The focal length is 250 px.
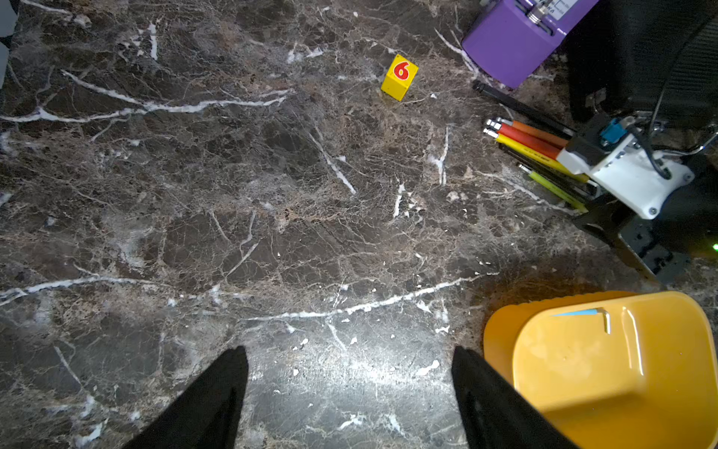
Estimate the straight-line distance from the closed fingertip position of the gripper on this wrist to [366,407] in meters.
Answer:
0.233

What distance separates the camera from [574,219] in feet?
1.019

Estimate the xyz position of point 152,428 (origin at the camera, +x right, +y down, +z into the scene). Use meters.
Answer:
(-0.049, 0.048, 0.061)

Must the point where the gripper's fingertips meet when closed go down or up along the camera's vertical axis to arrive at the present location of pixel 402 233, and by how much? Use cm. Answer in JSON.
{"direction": "up", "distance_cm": 3.4}

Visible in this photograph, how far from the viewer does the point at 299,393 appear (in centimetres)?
26.8

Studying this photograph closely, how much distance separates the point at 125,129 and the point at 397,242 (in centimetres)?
31.6

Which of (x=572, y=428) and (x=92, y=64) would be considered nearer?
(x=92, y=64)

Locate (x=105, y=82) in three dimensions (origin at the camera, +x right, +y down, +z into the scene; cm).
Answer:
(-26.3, -13.4, 26.6)

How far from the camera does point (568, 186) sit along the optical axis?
318 mm

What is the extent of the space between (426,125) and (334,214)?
157 mm

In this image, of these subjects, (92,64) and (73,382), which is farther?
(92,64)

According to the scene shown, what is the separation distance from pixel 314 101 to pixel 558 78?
34.2cm

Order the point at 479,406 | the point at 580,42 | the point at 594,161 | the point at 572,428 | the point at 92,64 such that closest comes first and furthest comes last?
the point at 479,406 → the point at 594,161 → the point at 92,64 → the point at 572,428 → the point at 580,42

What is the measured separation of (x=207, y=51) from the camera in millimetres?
285

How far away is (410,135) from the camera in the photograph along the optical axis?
313 millimetres

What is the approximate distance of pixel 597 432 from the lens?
0.287 m

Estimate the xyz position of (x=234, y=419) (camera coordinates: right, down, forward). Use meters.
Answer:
(-0.041, 0.065, 0.087)

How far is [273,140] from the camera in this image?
28.7 cm

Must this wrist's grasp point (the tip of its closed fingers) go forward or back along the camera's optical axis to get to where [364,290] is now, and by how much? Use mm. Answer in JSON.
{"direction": "forward", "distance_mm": 193}

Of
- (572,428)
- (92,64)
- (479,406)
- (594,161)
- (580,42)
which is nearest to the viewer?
(479,406)

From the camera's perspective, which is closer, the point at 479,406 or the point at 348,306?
the point at 479,406

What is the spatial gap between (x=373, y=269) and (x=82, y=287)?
0.293m

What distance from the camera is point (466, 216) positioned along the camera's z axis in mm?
314

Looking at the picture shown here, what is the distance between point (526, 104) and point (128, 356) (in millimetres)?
530

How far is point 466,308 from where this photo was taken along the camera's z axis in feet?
0.997

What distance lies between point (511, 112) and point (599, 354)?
1.025ft

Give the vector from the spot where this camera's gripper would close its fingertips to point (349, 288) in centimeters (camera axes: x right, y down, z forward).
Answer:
(-0.6, 2.4, 19.0)
